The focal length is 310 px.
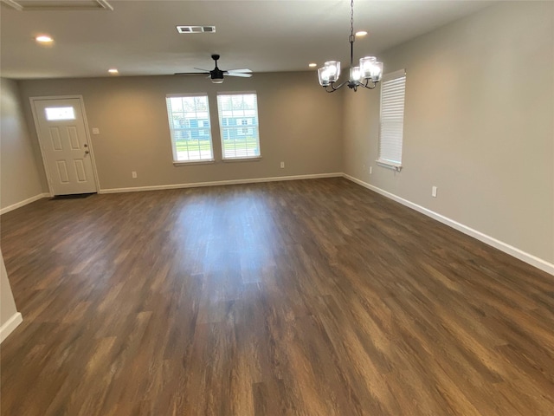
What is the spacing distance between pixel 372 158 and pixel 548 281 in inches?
154

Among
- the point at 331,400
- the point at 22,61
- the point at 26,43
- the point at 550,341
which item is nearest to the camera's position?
the point at 331,400

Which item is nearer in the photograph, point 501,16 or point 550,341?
point 550,341

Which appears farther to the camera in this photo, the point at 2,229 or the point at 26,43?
the point at 2,229

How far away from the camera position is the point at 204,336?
7.10 feet

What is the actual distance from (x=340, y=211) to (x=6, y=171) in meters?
6.39

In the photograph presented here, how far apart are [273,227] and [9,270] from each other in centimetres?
305

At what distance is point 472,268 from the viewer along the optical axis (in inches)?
116

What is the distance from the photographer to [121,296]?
2732 mm

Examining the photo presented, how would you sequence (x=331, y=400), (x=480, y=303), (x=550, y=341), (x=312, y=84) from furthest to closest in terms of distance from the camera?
(x=312, y=84) → (x=480, y=303) → (x=550, y=341) → (x=331, y=400)

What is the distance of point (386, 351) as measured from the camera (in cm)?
194

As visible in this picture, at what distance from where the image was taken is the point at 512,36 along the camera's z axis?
9.80 feet

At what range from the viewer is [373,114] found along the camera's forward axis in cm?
595

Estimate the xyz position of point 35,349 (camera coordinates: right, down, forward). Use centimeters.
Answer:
(-164, 96, 209)

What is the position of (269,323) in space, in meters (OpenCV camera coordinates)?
(-0.05, 0.86, 2.27)

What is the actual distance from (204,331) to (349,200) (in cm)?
400

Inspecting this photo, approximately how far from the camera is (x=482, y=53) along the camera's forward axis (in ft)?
11.0

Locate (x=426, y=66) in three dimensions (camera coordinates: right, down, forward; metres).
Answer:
(2.08, -1.97, 4.27)

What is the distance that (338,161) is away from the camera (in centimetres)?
784

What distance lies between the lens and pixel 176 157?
287 inches

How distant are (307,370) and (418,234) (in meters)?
2.68

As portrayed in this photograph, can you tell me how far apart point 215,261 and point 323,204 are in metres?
2.63

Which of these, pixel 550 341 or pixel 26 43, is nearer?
pixel 550 341
